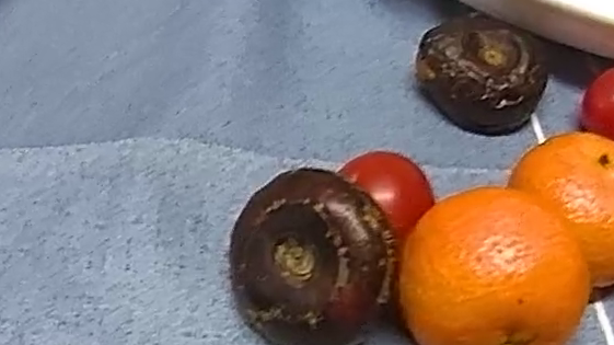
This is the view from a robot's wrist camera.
Q1. To tow the small orange fruit at (491, 272) closer to the centre of the photo, which side of it should the rope be tied to, left or right?
A1. Left

Q2. Which way does the small orange fruit at (491, 272) travel if it's shoved inward, toward the photo's middle, left or right?
A2. Left

